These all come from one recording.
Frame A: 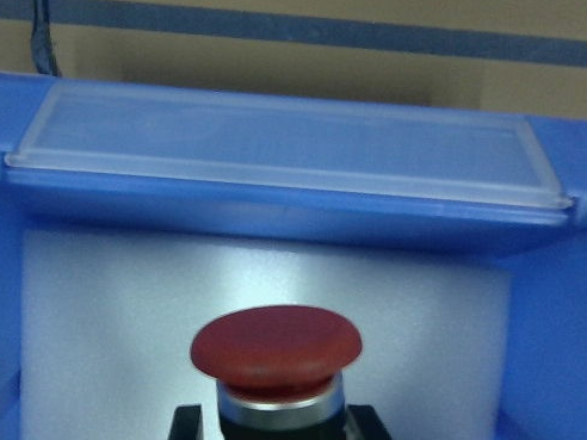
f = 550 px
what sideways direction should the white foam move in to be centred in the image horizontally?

right

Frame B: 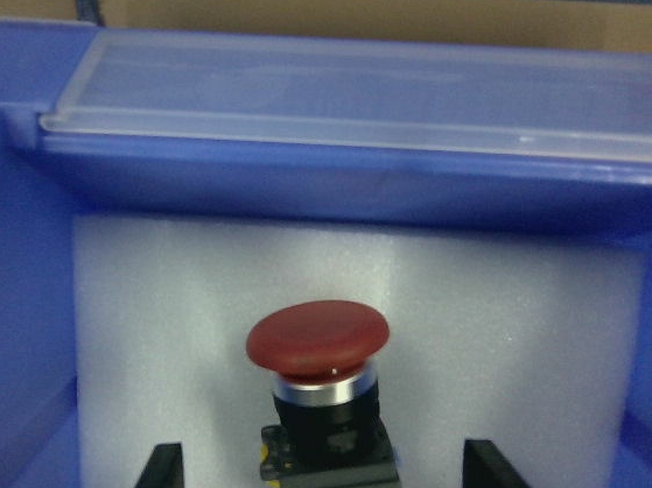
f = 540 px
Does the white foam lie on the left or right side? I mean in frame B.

right

